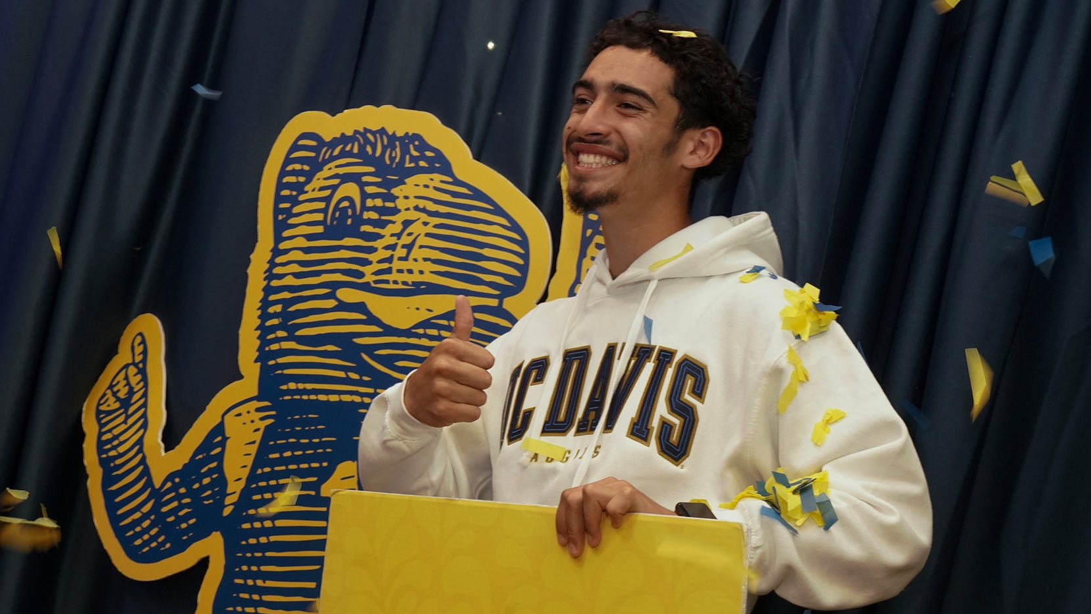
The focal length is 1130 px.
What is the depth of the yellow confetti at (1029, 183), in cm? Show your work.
Edges: (1014, 162), (1038, 204)
True size ≈ 6.5 cm
Size in pixels = sqrt((1038 - 1014)^2 + (204 - 162)^2) = 48 px
Distance from the camera = focal length * true size / size in pixels = 1130 * 6.5 / 48 = 153.0 cm
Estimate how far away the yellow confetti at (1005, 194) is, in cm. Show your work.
Edges: (985, 188), (1032, 204)
True size ≈ 6.7 cm
Size in pixels = sqrt((1032 - 985)^2 + (204 - 188)^2) = 50 px
Distance from the camera = focal length * true size / size in pixels = 1130 * 6.7 / 50 = 151.4 cm
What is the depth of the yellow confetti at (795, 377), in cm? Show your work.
Edges: (791, 345), (780, 413)
True size ≈ 7.8 cm
Size in pixels = sqrt((791 - 780)^2 + (413 - 345)^2) = 69 px
Distance from the camera = focal length * true size / size in pixels = 1130 * 7.8 / 69 = 127.7 cm
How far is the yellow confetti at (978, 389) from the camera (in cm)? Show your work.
Edges: (969, 348), (975, 421)
True size ≈ 9.7 cm
Size in pixels = sqrt((975 - 969)^2 + (421 - 348)^2) = 73 px
Distance from the camera = focal length * true size / size in pixels = 1130 * 9.7 / 73 = 150.2 cm
